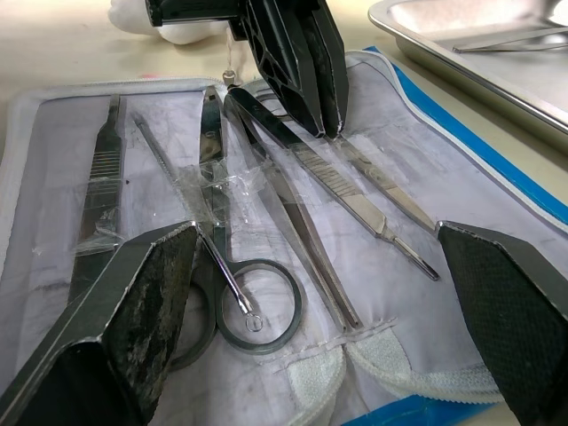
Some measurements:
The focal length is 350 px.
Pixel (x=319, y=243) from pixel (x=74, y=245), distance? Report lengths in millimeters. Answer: 75 mm
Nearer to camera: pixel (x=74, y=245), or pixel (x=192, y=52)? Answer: pixel (x=74, y=245)
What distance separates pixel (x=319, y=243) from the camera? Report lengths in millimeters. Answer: 110 mm
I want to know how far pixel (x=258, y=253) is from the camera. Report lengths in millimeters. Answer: 108 mm
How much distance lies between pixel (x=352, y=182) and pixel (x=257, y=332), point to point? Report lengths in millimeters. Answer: 65 mm
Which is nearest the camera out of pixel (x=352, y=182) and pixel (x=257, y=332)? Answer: pixel (x=257, y=332)
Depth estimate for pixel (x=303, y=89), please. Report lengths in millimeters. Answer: 131 mm
